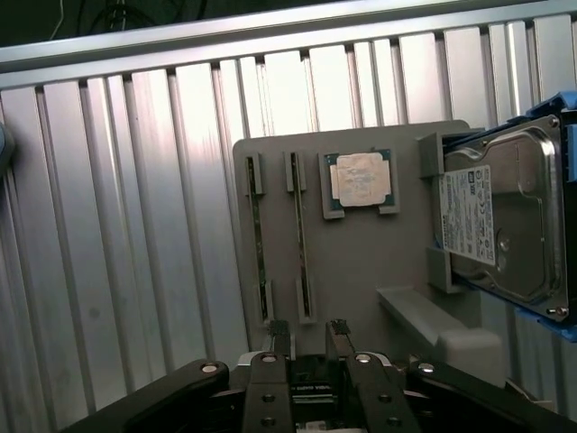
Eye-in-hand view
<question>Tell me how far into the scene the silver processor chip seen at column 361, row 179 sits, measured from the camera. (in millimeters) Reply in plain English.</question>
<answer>Approximately 294 mm.</answer>
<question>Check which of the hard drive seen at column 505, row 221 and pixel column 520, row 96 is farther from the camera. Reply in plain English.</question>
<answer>pixel column 520, row 96</answer>
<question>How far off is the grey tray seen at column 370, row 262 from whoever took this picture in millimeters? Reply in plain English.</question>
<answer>Depth: 311 mm.</answer>
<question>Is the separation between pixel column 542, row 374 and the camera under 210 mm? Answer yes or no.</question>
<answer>No.</answer>
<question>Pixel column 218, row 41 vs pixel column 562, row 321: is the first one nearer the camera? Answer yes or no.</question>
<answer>No.</answer>
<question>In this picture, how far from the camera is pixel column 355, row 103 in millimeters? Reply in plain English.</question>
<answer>The depth is 315 mm.</answer>
